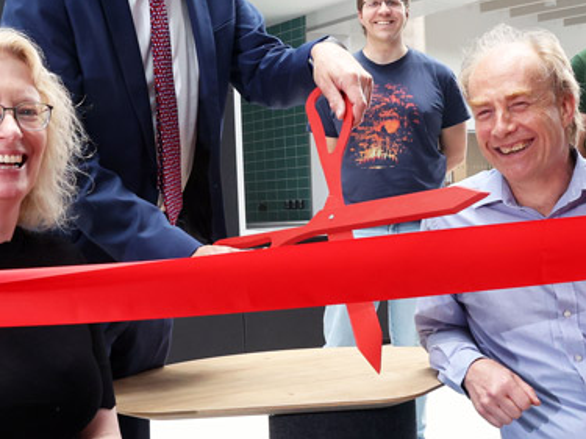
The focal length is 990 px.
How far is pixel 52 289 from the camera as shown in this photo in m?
1.26

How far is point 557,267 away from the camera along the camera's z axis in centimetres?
124

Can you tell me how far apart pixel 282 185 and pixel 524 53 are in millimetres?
5907

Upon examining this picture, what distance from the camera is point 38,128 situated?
1.46 metres

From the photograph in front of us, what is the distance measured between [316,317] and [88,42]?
434 centimetres

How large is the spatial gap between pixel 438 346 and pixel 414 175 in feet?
6.21

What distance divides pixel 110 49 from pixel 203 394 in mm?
659

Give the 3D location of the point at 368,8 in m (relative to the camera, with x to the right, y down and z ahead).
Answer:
(0.27, -0.76, 3.54)

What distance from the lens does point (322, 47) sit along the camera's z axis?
1657 millimetres

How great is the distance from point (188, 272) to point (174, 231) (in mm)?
311

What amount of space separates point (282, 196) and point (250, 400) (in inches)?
229

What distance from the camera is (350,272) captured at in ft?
4.04

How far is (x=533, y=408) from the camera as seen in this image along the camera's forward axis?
66.1 inches

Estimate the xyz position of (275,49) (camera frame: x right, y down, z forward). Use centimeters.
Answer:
(-3, -33, 188)

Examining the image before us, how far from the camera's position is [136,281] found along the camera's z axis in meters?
1.26

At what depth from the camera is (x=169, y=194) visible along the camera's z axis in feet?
5.88

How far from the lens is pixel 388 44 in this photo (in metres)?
3.57

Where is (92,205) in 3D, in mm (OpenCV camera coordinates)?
(-318, -24, 1621)
